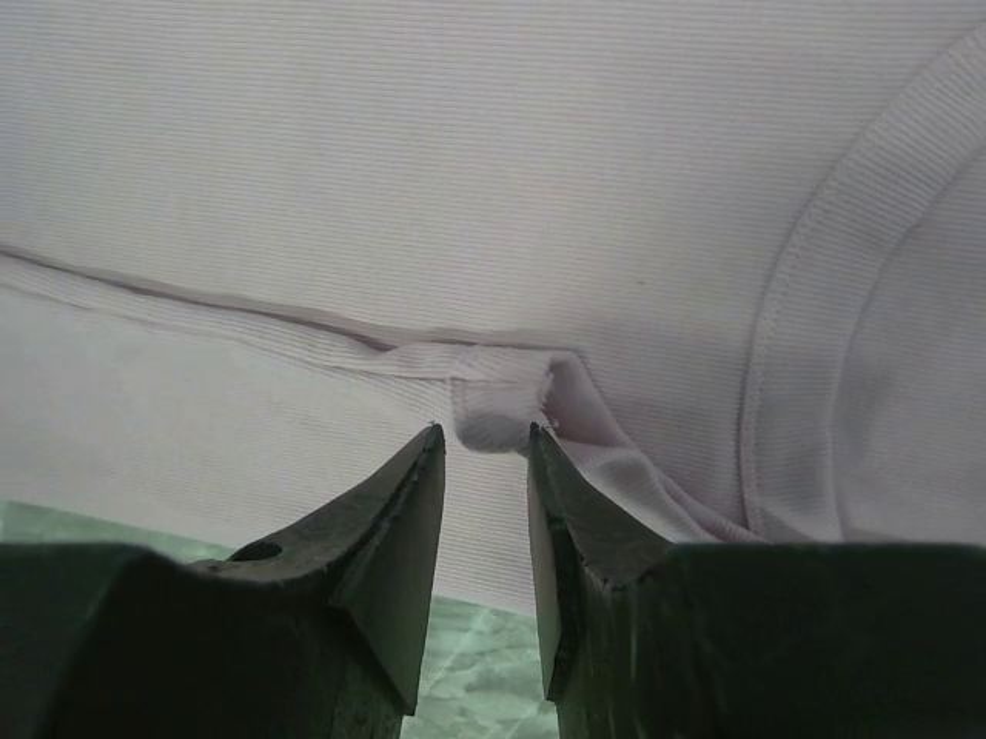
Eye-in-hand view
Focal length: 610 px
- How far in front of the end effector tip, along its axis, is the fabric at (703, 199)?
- 5.6 cm
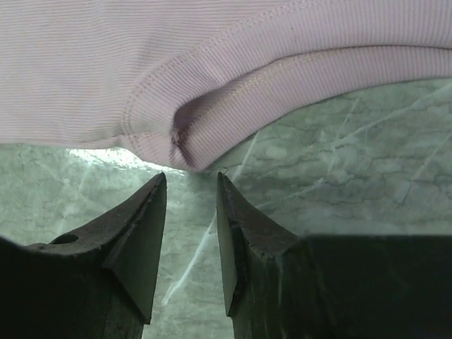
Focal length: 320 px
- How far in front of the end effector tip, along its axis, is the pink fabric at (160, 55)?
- 5.7 cm
